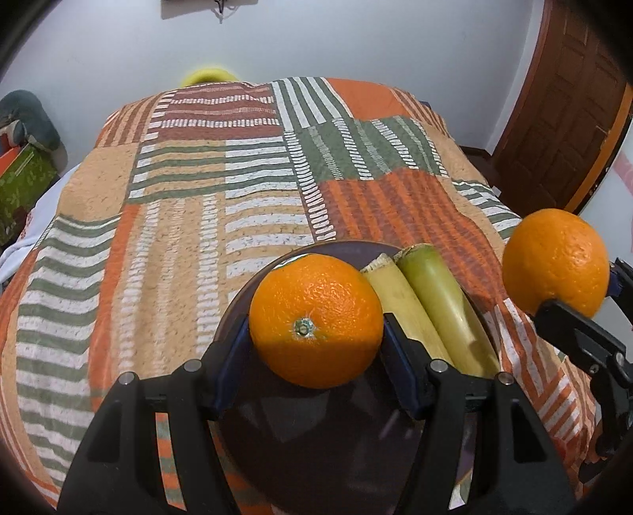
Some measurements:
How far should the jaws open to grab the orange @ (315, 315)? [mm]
~58 millimeters
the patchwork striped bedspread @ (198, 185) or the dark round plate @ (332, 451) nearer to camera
the dark round plate
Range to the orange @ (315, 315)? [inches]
~4 inches
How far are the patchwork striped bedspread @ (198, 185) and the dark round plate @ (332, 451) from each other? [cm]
~26 centimeters
